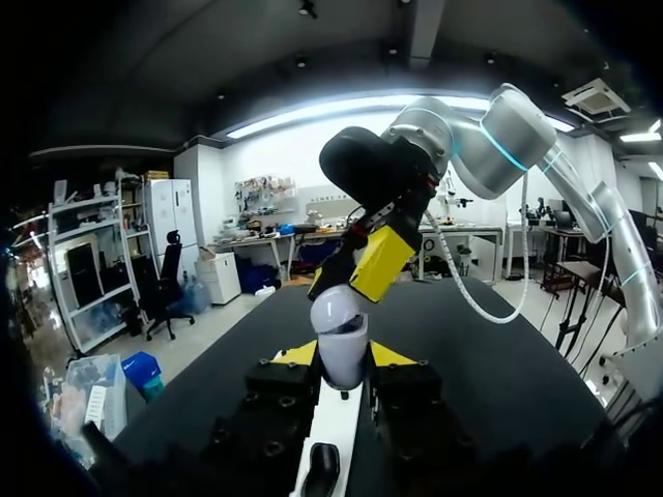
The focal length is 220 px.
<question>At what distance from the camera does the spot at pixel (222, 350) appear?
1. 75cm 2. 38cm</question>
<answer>2</answer>
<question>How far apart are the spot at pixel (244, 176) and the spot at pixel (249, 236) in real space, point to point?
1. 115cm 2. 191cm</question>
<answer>1</answer>
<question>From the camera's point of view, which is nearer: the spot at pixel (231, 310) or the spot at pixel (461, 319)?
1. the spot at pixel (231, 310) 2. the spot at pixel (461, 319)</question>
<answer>2</answer>
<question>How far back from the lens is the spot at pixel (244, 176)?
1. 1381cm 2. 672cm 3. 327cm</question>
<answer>3</answer>
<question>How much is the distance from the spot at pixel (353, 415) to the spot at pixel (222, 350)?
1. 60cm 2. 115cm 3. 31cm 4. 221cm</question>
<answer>3</answer>
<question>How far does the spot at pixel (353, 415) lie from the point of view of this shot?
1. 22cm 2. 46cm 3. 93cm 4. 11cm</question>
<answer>1</answer>
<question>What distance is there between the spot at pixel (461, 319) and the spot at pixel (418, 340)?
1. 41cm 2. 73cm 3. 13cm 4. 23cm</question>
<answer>3</answer>
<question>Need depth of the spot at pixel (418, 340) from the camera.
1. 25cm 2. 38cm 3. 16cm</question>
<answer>2</answer>
